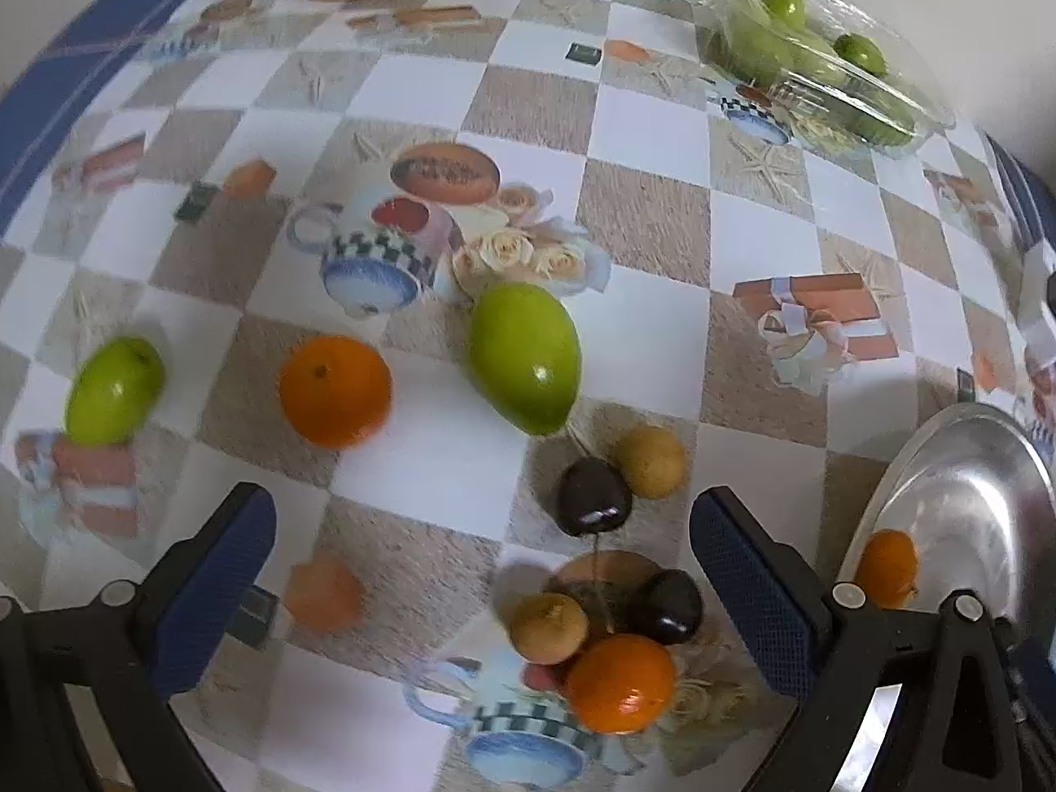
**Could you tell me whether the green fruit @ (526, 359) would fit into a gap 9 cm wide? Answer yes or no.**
Yes.

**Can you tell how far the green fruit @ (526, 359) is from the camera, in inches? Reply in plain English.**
From the lens, the green fruit @ (526, 359) is about 6.3 in away.

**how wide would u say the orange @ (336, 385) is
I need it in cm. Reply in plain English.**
Width-wise, the orange @ (336, 385) comes in at 3.8 cm.

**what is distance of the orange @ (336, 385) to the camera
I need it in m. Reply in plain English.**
The depth of the orange @ (336, 385) is 0.157 m.

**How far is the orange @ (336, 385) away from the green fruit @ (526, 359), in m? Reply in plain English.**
The orange @ (336, 385) and the green fruit @ (526, 359) sit about 0.062 m from each other.

